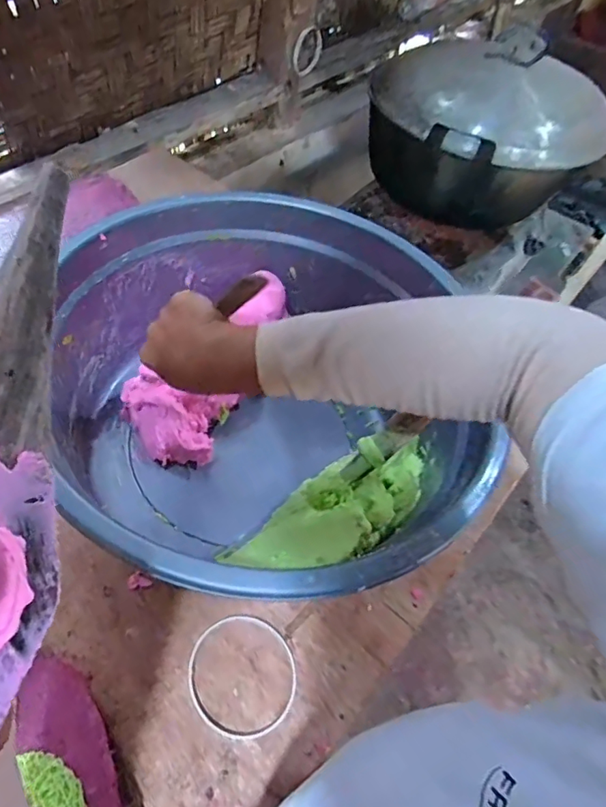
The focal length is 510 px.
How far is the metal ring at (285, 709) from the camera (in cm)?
42.2
